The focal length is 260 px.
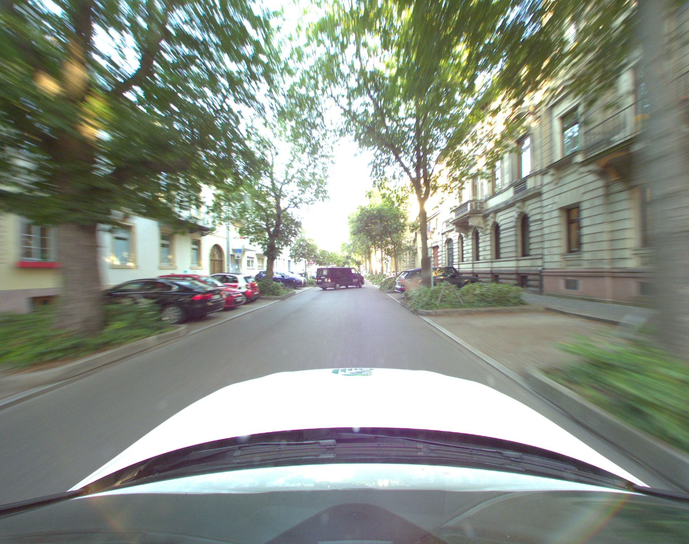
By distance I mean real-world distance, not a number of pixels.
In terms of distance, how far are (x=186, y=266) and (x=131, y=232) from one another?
12.8m

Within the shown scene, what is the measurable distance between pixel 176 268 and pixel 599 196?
2077 centimetres

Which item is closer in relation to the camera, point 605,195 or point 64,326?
point 64,326

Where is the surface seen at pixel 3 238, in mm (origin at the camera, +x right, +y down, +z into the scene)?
(-10876, -989, 8107)

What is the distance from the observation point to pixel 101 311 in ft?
16.3

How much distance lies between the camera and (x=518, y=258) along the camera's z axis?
13.8 m

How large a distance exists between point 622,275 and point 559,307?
224 centimetres

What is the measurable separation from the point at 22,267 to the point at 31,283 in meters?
0.61

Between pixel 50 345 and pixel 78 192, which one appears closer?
pixel 50 345

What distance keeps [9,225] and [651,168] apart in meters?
15.0

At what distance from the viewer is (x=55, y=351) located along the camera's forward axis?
4.14 meters

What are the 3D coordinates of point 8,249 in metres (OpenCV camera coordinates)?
(-10.89, -0.65, 8.23)

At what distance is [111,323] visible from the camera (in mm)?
5550

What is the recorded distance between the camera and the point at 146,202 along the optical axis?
5770mm

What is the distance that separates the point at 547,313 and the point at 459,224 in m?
12.4

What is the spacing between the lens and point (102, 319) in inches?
198

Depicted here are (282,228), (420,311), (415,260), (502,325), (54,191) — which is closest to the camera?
(54,191)

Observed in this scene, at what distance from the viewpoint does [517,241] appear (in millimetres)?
13867

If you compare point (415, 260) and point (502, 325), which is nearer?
point (502, 325)

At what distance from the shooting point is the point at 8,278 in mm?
8204

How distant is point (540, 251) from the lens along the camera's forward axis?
12.1 metres

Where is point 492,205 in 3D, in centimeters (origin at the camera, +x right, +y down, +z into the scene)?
(897, -400, 1618)

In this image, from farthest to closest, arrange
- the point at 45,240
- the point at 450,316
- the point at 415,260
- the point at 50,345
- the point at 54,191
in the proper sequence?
the point at 415,260 → the point at 45,240 → the point at 450,316 → the point at 54,191 → the point at 50,345
